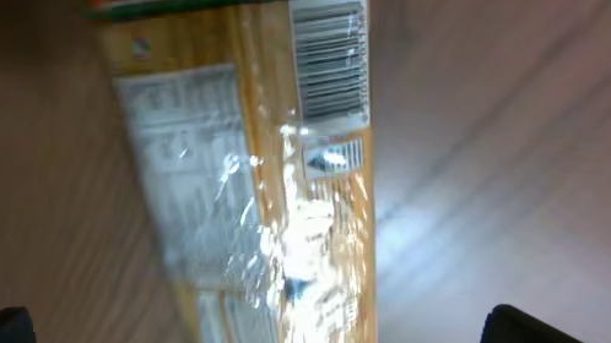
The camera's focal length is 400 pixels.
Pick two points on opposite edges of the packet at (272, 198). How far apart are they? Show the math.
Actual span ≈ 8.4 cm
Edge pixels: (147, 202), (371, 195)
Span in pixels = sqrt((371 - 147)^2 + (202 - 195)^2) = 224 px
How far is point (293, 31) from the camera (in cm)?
11.7
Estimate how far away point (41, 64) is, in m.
0.143
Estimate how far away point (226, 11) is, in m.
0.113
